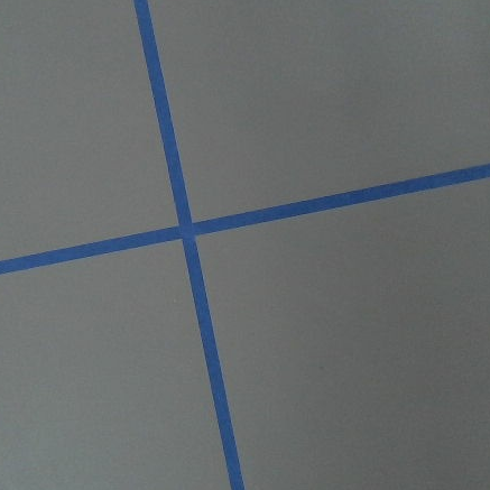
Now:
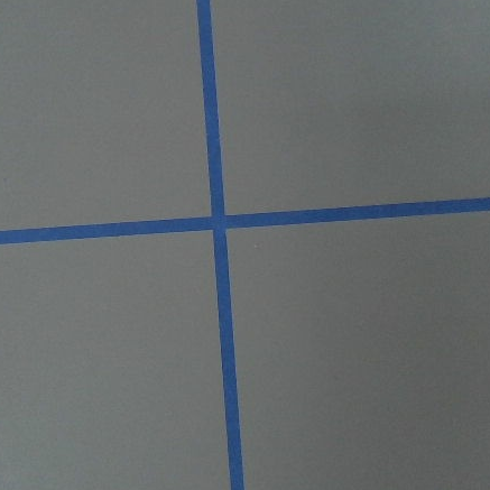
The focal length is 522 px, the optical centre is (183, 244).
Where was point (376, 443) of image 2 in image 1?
[345, 380]
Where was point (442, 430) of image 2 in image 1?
[410, 363]
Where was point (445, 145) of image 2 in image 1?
[406, 75]
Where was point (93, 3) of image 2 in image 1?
out of view
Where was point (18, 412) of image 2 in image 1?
out of view
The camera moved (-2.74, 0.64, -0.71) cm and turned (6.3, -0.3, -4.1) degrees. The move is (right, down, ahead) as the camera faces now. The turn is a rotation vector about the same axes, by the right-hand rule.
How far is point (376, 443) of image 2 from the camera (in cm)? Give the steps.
Same point in image 1: (345, 380)
Lens distortion: small
With the camera's turn undone = (345, 380) rotated by (-6.3, 0.3, 4.1) degrees = (341, 456)
Disparity in x = 341 - 376 = -35 px
Pixels from centre = 341 - 183 = 158 px
Depth = (focal length × move right - pixels from centre × move ahead) / disparity = (522 × (-2.74) - 158 × (-0.71)) / (-35) = (-1430.28 - (-112.18)) / (-35) = -1318.1 / (-35) = 37.7 cm
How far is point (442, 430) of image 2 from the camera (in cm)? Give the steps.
Same point in image 1: (410, 363)
Lens distortion: small
With the camera's turn undone = (410, 363) rotated by (-6.3, 0.3, 4.1) degrees = (409, 442)
Disparity in x = 409 - 442 = -33 px
Pixels from centre = 409 - 183 = 226 px
Depth = (focal length × move right - pixels from centre × move ahead) / disparity = (522 × (-2.74) - 226 × (-0.71)) / (-33) = (-1430.28 - (-160.46)) / (-33) = -1269.82 / (-33) = 38.5 cm
